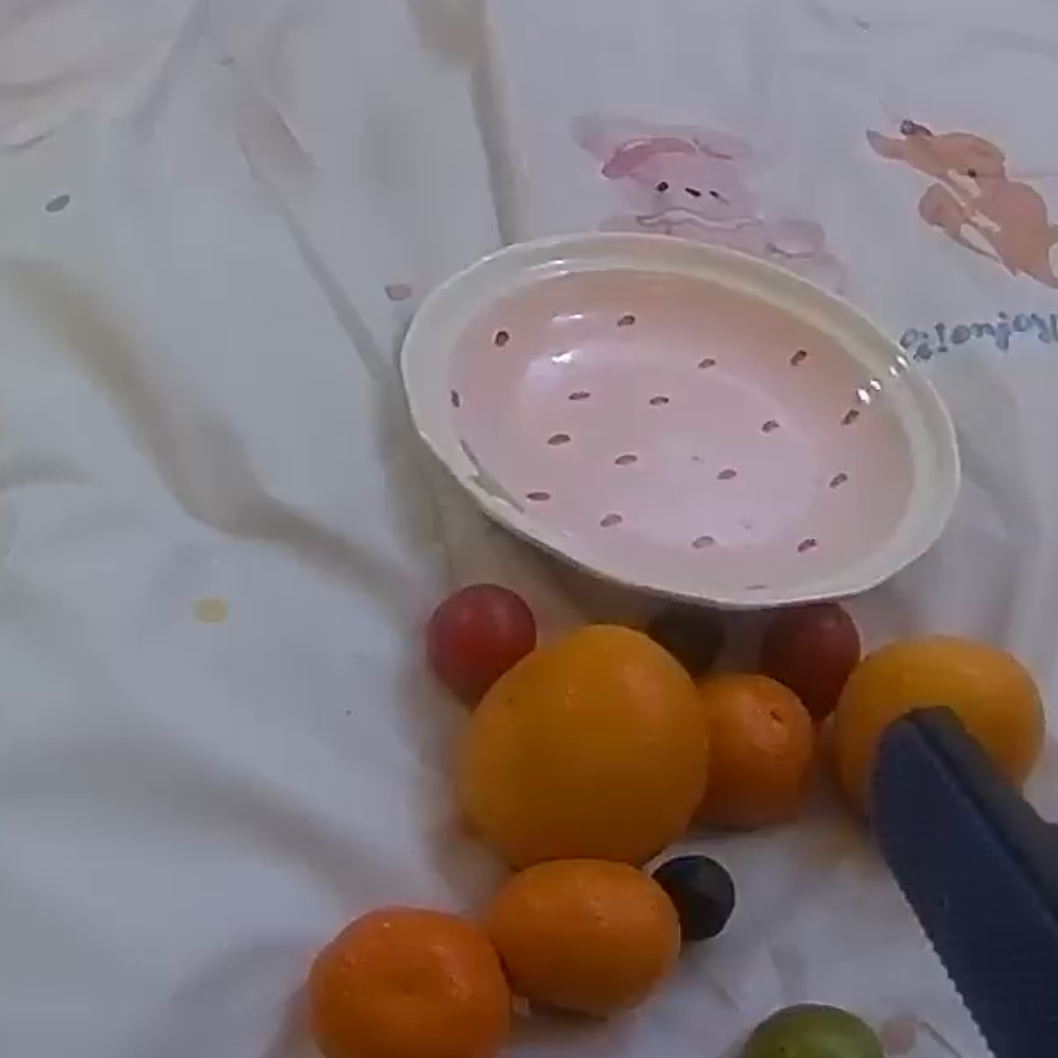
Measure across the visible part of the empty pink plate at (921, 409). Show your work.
True size ≈ 19.9 cm
Opposite edges: (410, 329), (951, 510)
Apparent size = √((951 - 410)² + (510 - 329)²) = 570 px
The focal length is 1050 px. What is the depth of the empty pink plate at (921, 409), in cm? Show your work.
Depth = focal length · true size / apparent size = 1050 · 19.9 / 570 = 36.7 cm
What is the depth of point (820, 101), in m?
0.550
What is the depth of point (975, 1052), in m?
0.198
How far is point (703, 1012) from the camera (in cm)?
21.5
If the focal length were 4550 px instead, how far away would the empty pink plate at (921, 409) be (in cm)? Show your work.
Depth = focal length · true size / apparent size = 4550 · 19.9 / 570 = 158.9 cm
